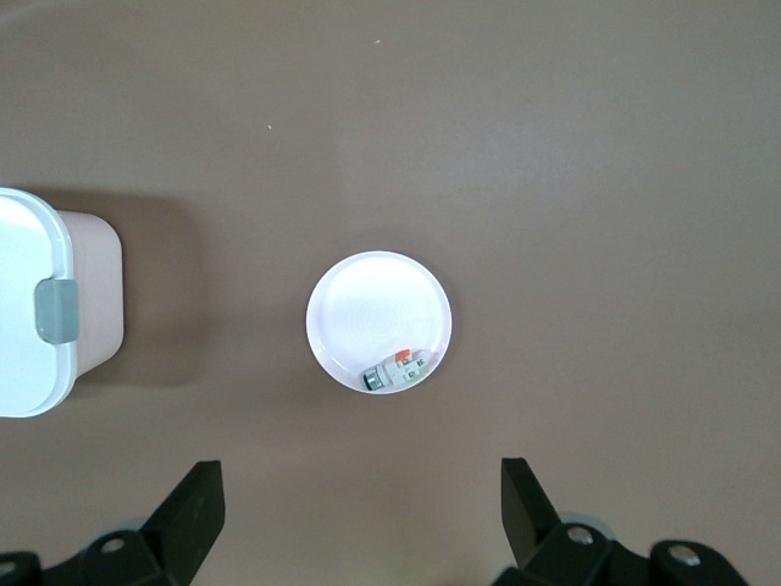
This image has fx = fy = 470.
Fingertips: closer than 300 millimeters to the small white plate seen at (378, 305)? no
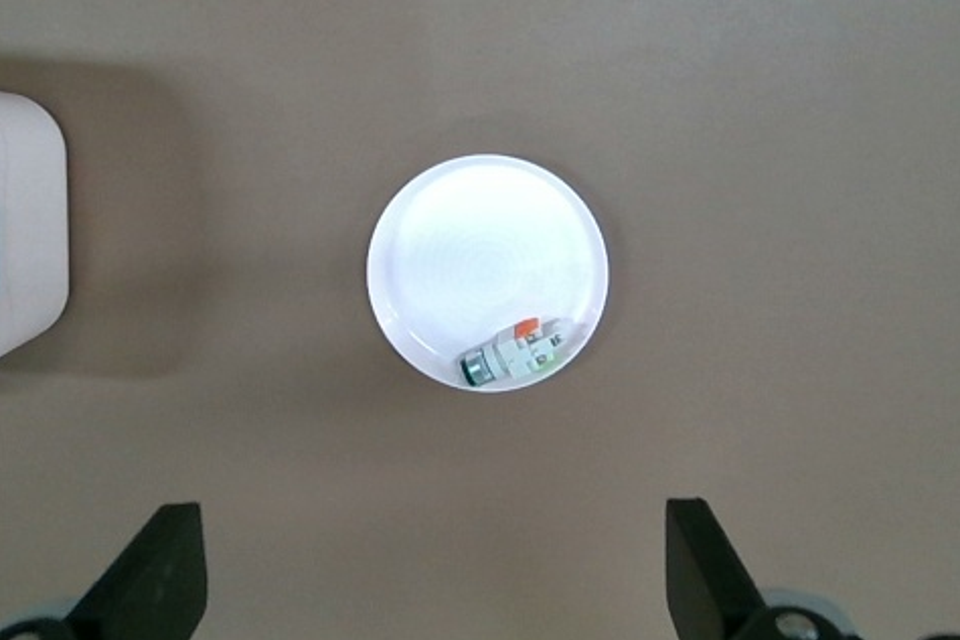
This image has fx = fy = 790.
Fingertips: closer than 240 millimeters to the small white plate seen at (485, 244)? no
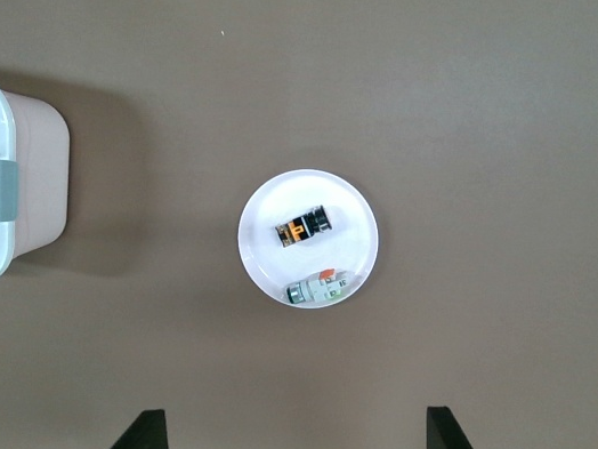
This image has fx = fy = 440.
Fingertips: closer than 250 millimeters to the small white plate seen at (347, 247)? no
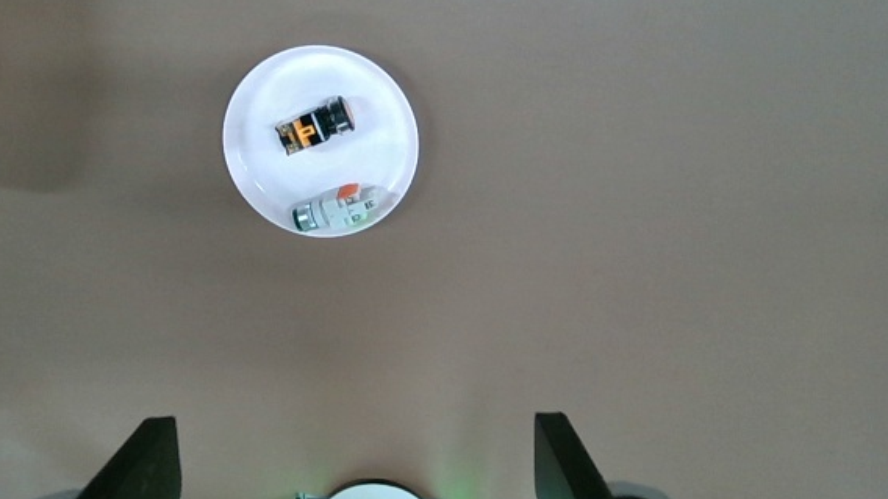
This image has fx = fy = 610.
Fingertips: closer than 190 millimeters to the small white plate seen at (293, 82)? no
